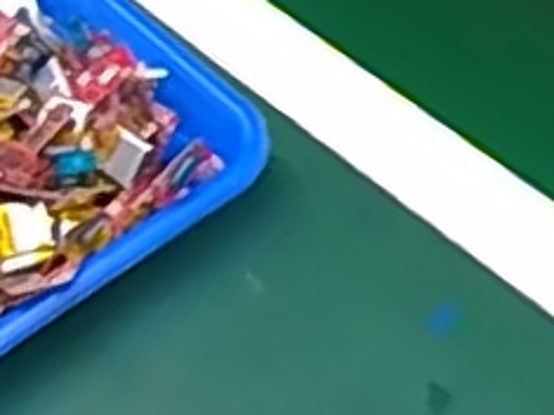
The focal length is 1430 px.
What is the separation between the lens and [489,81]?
0.632 m

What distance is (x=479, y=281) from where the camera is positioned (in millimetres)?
533

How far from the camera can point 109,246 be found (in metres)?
0.526

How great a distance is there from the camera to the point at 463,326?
524 mm

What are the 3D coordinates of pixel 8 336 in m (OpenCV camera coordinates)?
(-0.095, 0.046, 0.503)

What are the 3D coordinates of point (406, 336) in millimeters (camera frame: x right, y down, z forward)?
(47, 46, 524)

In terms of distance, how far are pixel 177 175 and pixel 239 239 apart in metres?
0.033

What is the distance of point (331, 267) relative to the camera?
53.9 cm

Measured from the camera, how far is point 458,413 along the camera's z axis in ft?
1.673

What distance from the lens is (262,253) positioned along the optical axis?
54.0 cm

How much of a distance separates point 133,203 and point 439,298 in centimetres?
12.1

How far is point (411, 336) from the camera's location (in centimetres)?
52.4

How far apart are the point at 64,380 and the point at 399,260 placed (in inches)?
5.21

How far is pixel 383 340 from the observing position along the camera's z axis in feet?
1.717

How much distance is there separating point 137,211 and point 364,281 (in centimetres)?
8.9

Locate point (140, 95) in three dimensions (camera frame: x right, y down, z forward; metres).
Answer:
(-0.054, -0.044, 0.560)

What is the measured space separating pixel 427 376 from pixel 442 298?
3.1 centimetres
